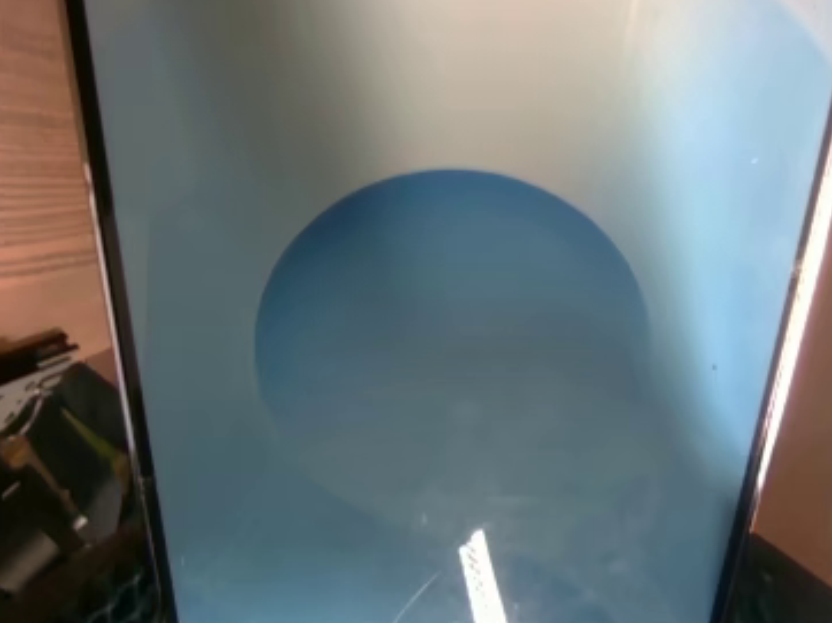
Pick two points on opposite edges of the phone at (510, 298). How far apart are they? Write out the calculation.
True size ≈ 7.2 cm
Opposite edges: (109, 298), (810, 298)
Size in the image = 810 - 109 = 701 px
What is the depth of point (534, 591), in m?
0.09
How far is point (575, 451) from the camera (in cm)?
8.3
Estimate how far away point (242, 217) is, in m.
0.07
